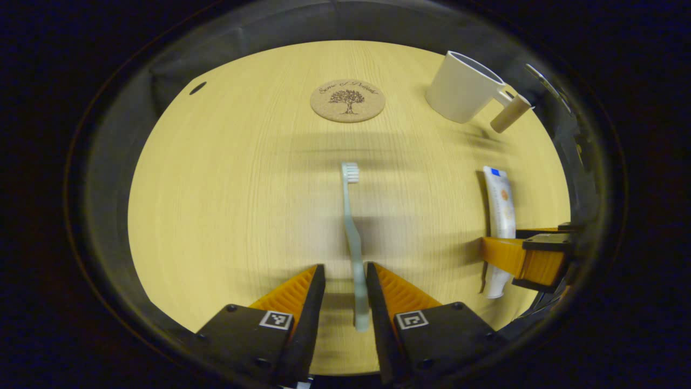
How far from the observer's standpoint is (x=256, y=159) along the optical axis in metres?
0.16

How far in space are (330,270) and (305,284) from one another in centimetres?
3.5

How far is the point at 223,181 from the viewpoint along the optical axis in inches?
5.94

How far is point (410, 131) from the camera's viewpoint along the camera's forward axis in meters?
0.17

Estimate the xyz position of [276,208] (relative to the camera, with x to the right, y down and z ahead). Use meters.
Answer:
(-0.063, 0.012, 0.145)

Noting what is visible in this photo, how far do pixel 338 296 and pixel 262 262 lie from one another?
0.251 ft

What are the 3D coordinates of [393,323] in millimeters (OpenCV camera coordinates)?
(24, 73, 61)

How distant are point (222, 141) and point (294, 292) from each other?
205mm

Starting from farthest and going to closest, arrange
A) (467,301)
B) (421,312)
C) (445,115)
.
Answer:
1. (445,115)
2. (467,301)
3. (421,312)

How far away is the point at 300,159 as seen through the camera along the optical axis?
0.16m

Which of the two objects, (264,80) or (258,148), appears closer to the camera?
(258,148)

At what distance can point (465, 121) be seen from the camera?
16.6 centimetres

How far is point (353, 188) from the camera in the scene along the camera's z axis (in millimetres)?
150

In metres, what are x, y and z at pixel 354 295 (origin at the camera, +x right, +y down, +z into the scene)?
(0.007, 0.098, 0.128)

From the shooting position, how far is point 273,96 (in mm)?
179

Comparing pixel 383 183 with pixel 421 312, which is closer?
pixel 421 312

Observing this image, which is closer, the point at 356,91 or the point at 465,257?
the point at 465,257

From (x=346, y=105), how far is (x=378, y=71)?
11.6 cm

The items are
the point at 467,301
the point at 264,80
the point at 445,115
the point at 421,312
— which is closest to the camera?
the point at 421,312

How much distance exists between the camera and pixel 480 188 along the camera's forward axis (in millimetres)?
150

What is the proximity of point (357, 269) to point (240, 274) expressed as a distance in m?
0.12

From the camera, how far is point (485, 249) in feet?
0.42

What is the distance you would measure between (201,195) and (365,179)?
188 millimetres
